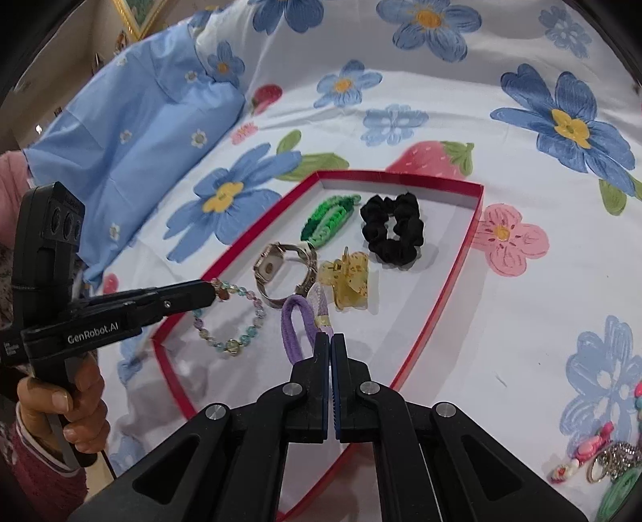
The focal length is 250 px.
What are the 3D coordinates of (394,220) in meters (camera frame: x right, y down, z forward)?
(0.063, -0.051, 0.218)

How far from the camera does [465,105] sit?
0.274 m

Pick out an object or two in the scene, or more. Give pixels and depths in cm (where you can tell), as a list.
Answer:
- beaded bracelet [228, 317]
- red-rimmed tray [461, 256]: 14.9 cm
- floral bedsheet [542, 321]
- purple hair tie [297, 325]
- black scrunchie [395, 232]
- wristwatch [281, 273]: 23.5 cm

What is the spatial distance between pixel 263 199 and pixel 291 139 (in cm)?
17.0

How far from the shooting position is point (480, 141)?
232 mm

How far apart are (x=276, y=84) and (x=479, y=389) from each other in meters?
0.682

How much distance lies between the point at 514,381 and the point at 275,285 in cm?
20.9

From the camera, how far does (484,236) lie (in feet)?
0.585

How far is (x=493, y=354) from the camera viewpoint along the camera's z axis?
0.408 feet

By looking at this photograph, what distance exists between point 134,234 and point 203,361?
1.546 ft

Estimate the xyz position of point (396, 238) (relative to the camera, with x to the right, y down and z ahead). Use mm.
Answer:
(61, -32, 207)

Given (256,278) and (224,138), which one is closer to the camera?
(256,278)

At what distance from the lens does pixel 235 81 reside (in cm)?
51.2

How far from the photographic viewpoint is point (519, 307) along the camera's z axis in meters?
0.134

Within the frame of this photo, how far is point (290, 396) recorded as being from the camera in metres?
0.073

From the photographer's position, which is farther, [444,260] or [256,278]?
[256,278]

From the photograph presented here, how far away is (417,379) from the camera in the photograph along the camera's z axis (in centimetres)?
13.4

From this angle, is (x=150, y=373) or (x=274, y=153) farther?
(x=274, y=153)
